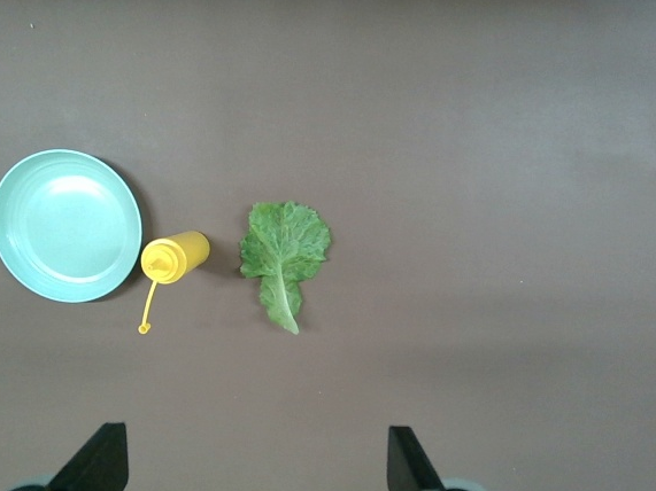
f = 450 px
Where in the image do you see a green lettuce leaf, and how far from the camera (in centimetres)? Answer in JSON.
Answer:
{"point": [285, 257], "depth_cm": 58}
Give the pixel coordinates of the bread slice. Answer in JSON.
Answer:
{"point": null}
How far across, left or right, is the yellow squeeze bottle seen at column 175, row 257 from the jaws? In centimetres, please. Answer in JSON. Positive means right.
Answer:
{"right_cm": -10}
